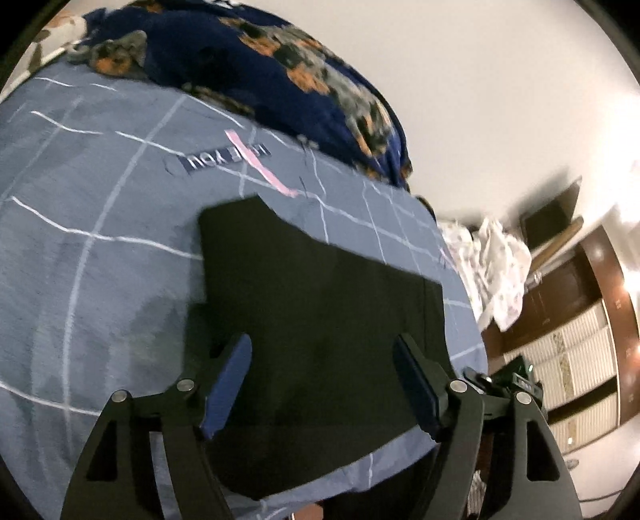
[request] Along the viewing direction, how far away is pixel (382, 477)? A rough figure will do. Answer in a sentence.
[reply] Along the camera's viewing axis, pixel (382, 477) is 188 millimetres out.
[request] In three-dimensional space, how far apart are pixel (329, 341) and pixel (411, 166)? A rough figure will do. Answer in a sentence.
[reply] Pixel (329, 341) and pixel (411, 166) sit about 721 millimetres from each other.
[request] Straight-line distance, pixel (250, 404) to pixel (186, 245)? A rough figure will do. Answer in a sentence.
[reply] The distance from pixel (250, 404) to pixel (186, 245) is 133 millimetres.
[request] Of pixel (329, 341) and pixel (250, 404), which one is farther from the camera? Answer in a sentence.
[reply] For pixel (250, 404) versus pixel (329, 341), the deeper object is pixel (329, 341).
